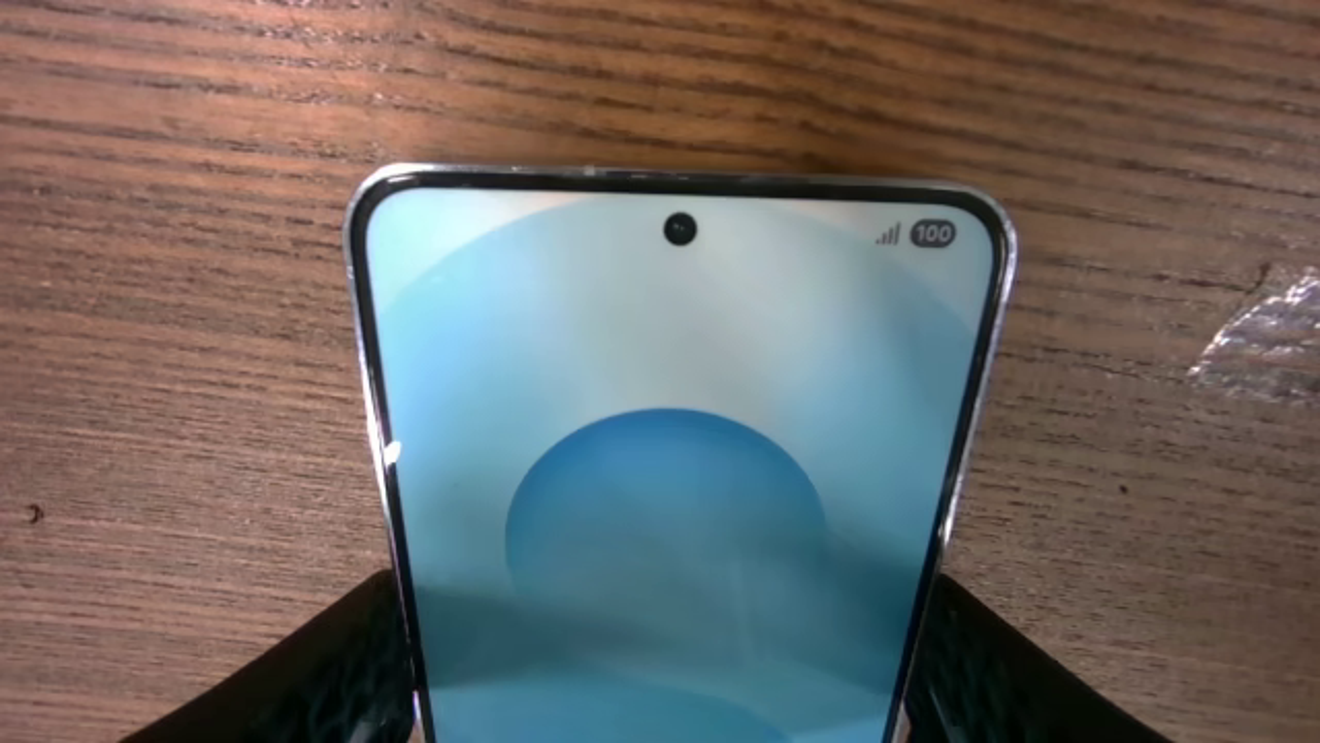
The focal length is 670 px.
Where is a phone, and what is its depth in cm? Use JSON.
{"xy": [675, 349], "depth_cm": 7.3}
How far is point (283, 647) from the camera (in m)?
0.069
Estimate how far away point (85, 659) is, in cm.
10.5
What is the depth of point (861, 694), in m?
0.091
